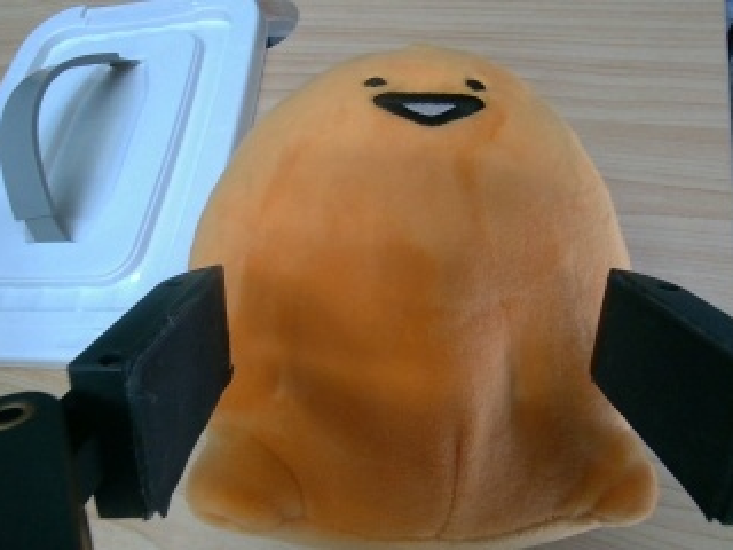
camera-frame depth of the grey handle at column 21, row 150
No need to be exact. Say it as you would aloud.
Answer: twenty-three centimetres
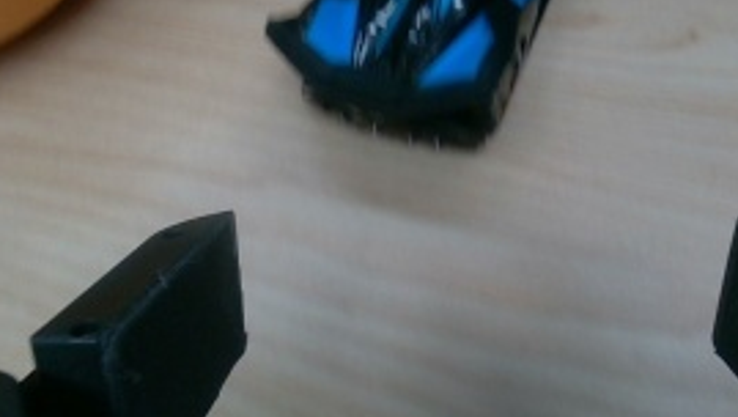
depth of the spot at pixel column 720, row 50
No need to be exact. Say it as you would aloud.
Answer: nineteen centimetres
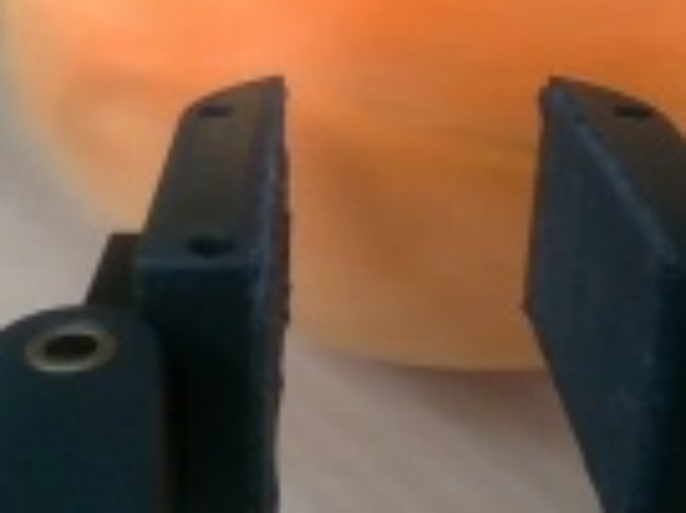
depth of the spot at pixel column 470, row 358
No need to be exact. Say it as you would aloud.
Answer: eighteen centimetres
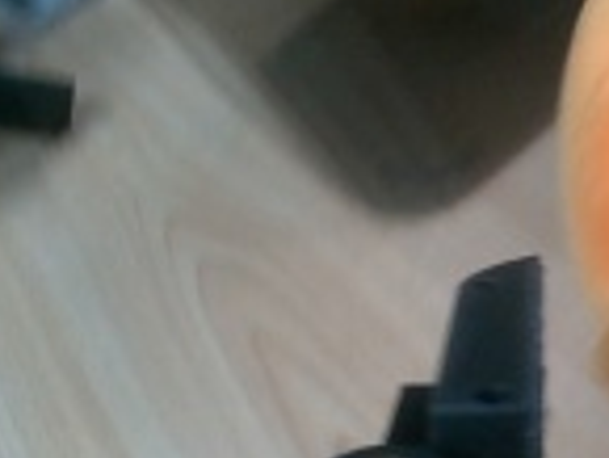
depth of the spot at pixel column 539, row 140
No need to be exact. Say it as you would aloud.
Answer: twenty-six centimetres
